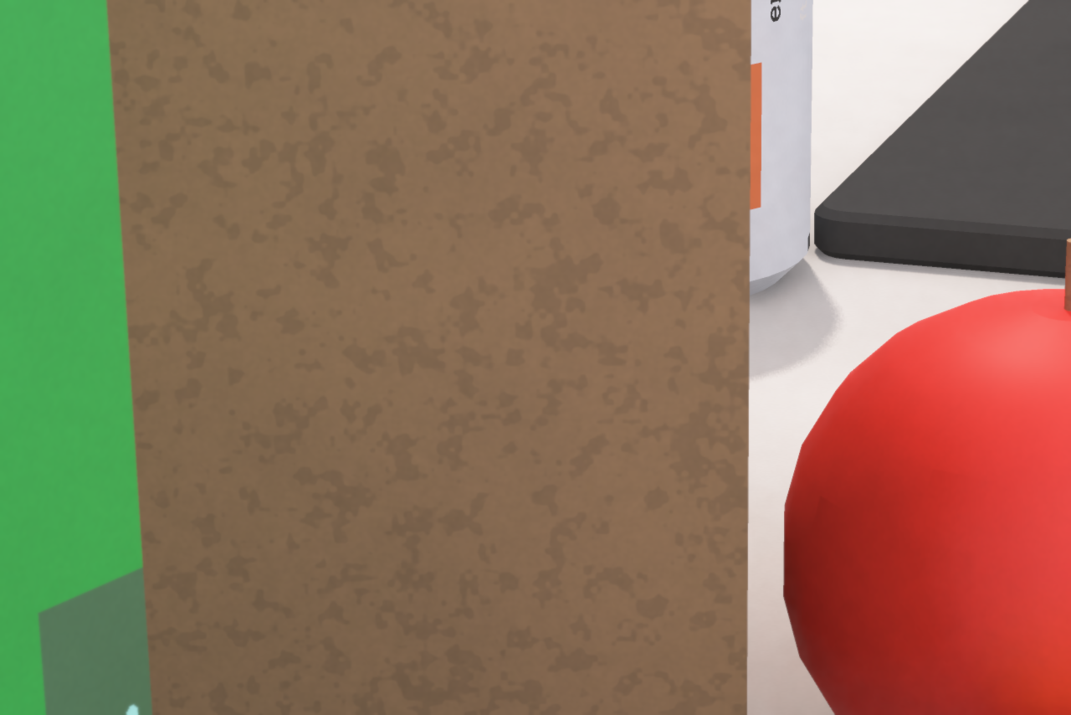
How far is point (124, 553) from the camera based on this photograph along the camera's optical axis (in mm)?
292

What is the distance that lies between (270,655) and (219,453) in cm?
2.7

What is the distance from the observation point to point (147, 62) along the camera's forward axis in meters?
0.341

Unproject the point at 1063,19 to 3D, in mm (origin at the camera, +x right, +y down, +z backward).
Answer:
(164, -105, -912)

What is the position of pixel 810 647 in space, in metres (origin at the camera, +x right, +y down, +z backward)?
(0.040, 0.042, -0.424)

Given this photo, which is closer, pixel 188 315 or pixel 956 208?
pixel 188 315

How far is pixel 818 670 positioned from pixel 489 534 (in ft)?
0.276

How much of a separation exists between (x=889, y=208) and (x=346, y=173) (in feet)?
1.251

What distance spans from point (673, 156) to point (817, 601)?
98 millimetres

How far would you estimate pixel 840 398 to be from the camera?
428 millimetres

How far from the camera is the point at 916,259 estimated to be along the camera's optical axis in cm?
70.4

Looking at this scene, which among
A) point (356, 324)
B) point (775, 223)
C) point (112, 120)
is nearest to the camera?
point (112, 120)

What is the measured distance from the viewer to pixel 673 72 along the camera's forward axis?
1.115 feet

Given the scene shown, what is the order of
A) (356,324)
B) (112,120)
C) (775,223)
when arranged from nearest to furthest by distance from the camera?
(112,120) < (356,324) < (775,223)

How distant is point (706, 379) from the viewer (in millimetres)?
352

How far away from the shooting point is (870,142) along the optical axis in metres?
0.819

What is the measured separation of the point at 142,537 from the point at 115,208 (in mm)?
86

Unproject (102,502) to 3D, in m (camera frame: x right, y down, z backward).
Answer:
(-0.042, 0.014, -0.288)

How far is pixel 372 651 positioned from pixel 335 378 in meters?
0.036

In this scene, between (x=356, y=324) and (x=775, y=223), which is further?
(x=775, y=223)

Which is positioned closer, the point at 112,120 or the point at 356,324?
the point at 112,120

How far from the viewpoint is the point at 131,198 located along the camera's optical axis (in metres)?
0.346

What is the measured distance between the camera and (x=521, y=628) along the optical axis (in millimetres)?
363
